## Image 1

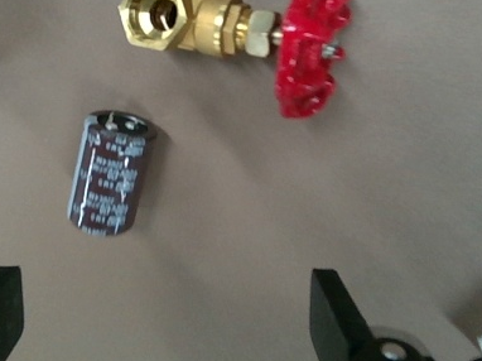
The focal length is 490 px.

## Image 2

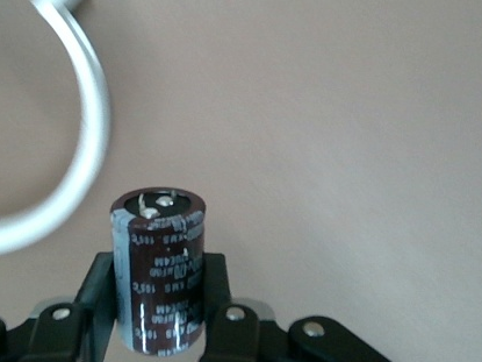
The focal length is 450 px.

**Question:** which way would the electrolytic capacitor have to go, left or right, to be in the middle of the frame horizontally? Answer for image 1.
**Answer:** Right.

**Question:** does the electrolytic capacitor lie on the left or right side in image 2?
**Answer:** Left.

